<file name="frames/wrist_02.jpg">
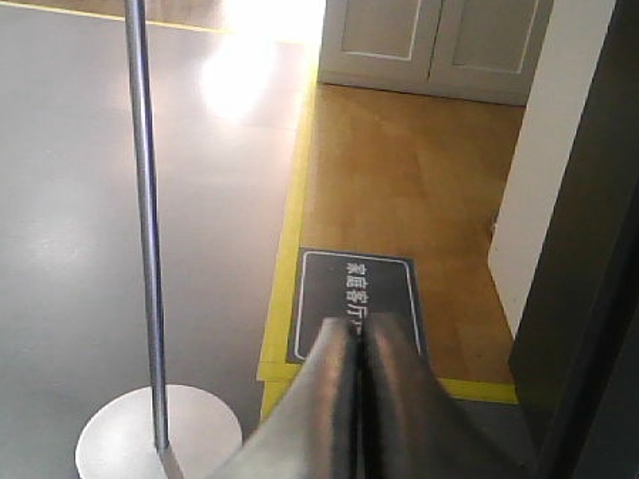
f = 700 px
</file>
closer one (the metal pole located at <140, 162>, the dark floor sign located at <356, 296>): The metal pole
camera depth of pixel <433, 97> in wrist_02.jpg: 3.0 metres
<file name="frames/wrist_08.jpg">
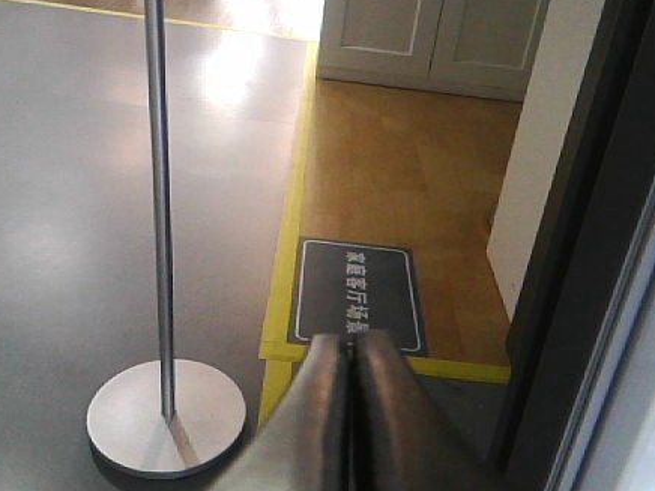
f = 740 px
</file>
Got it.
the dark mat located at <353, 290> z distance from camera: 1.8 metres
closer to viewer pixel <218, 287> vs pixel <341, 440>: Pixel <341, 440>
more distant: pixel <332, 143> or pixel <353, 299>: Pixel <332, 143>
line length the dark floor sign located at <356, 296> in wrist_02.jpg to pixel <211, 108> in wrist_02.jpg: 1.2 metres
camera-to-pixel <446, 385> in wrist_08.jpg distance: 1.6 metres
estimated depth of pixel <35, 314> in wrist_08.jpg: 1.6 metres
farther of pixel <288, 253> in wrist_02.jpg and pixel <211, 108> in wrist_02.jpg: Pixel <211, 108> in wrist_02.jpg
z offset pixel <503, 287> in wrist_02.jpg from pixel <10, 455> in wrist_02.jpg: 0.5 metres
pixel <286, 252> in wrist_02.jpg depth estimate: 1.8 metres
